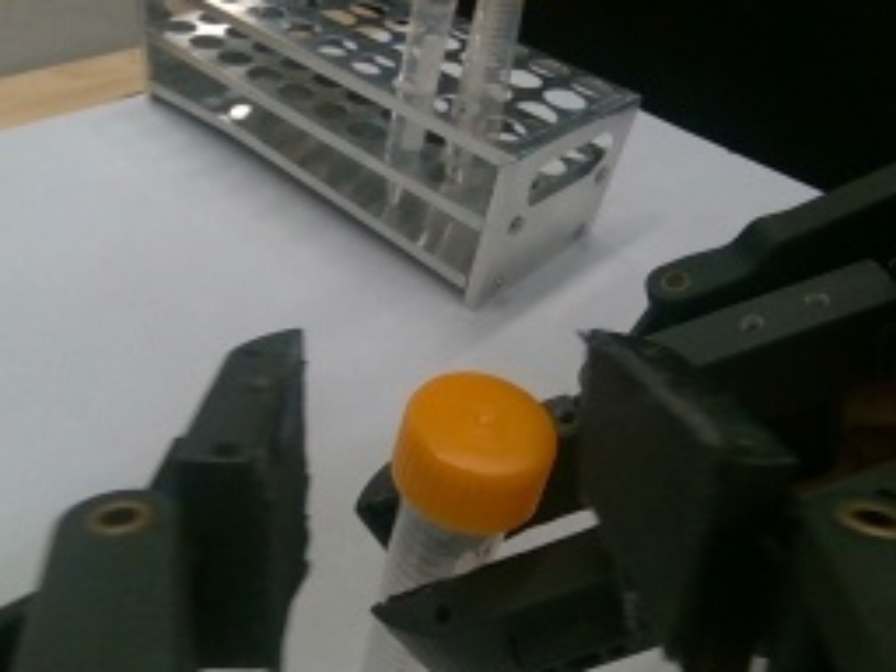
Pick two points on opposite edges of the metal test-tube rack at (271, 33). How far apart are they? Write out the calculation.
Actual span ~ 25.3 cm
Edge pixels: (149, 23), (592, 217)
Apparent span = sqrt((592 - 149)**2 + (217 - 23)**2) = 484 px
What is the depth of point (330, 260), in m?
0.347
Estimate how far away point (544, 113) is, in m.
0.316
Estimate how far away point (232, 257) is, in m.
0.341
